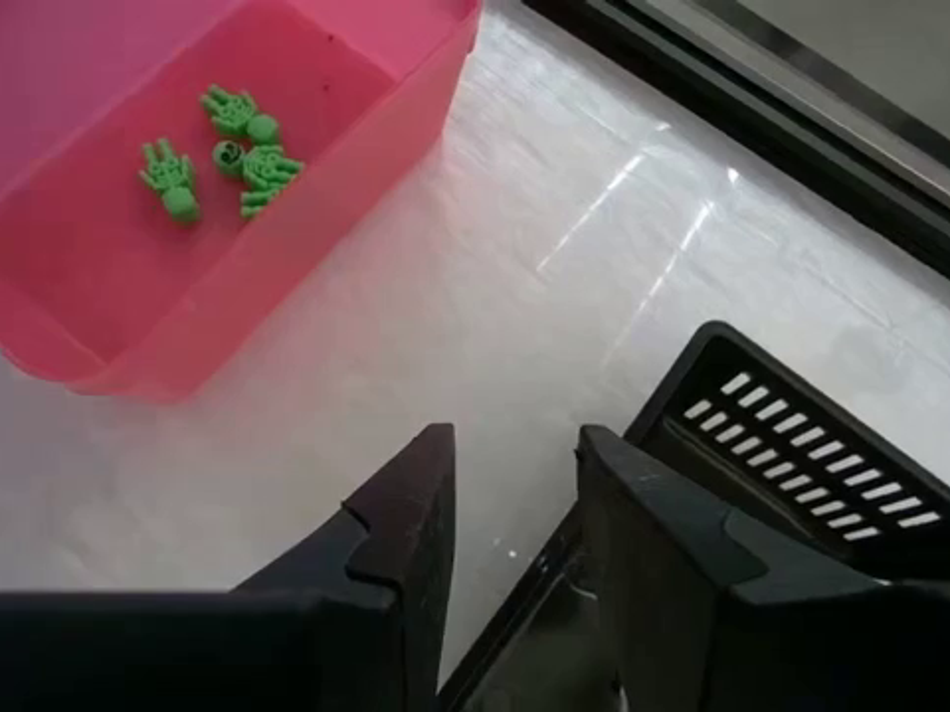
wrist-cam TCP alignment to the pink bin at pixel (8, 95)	17.2 cm left, 6.1 cm up
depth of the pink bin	22.3 cm
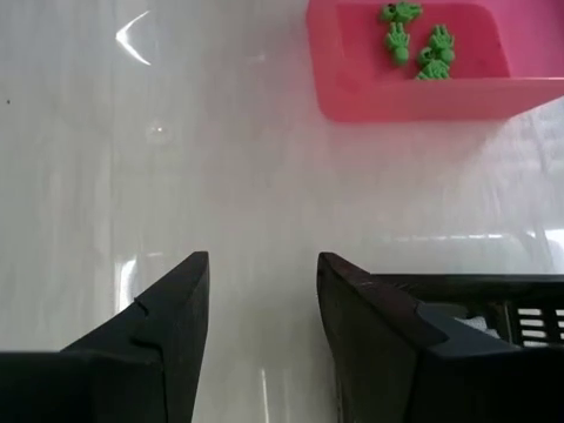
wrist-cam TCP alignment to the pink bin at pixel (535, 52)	21.9 cm right, 6.8 cm up
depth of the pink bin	29.3 cm
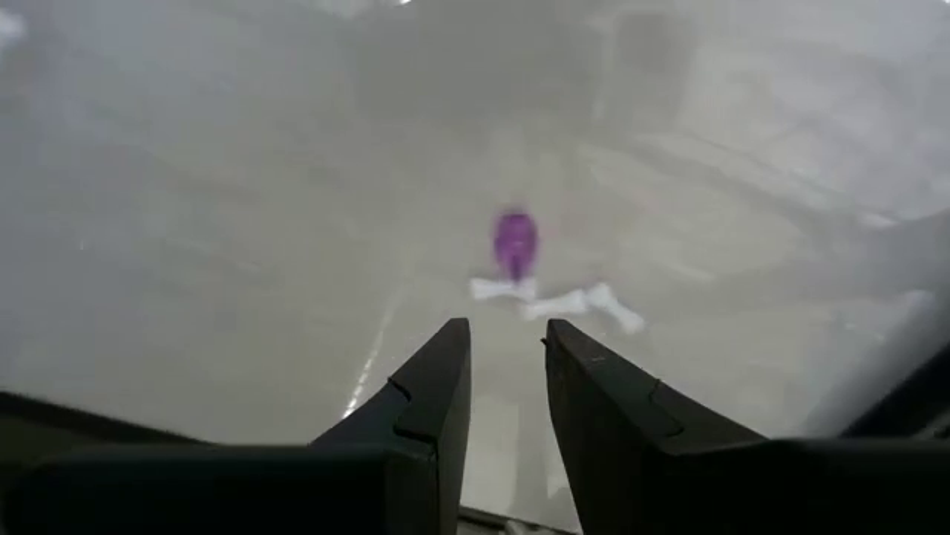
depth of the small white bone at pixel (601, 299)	17.6 cm
